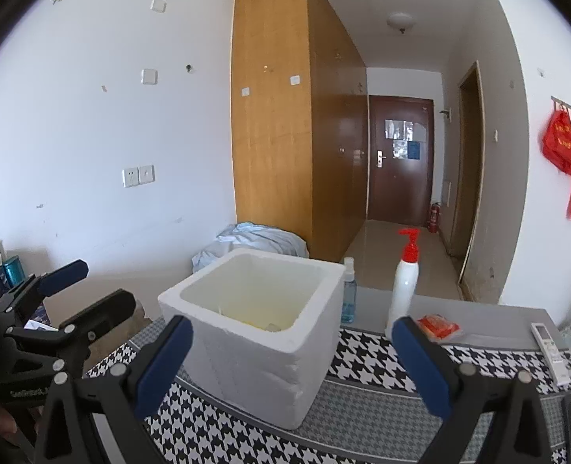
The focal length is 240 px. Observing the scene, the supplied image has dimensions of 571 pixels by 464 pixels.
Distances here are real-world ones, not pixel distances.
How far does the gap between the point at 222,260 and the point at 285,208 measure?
4.058ft

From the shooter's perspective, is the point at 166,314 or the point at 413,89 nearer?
the point at 166,314

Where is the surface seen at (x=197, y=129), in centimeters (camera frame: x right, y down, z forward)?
(-52.5, -61.6, 128.6)

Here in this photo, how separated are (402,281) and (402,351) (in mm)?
287

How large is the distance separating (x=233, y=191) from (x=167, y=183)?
0.578 meters

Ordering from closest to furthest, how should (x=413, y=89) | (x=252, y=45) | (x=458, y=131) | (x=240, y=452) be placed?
(x=240, y=452) < (x=252, y=45) < (x=458, y=131) < (x=413, y=89)

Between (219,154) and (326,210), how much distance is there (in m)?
0.857

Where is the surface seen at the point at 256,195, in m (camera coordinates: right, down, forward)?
(-0.194, -0.252, 1.630)

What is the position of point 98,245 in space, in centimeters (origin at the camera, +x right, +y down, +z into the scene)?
(-83.6, 4.4, 83.9)

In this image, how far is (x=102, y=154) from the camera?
0.796 metres

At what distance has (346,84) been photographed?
198.1 centimetres

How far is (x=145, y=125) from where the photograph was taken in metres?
0.969

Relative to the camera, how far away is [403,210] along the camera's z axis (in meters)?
3.482

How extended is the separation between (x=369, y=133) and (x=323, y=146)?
7.637ft

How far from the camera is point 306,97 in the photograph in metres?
1.274

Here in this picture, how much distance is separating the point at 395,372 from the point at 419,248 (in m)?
2.745

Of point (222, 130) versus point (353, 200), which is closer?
point (222, 130)

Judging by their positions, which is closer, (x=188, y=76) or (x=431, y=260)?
(x=188, y=76)

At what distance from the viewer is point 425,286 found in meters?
1.823

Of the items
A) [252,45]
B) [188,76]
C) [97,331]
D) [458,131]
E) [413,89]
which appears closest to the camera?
[97,331]

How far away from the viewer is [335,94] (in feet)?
5.524

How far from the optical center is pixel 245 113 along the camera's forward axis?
1.470 meters

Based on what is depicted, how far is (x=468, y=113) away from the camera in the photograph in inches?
70.02
